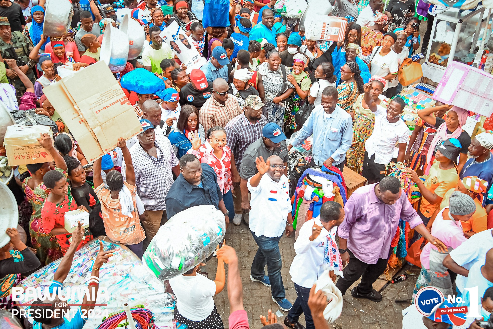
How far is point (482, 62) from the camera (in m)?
6.840
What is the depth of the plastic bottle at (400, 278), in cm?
494.9
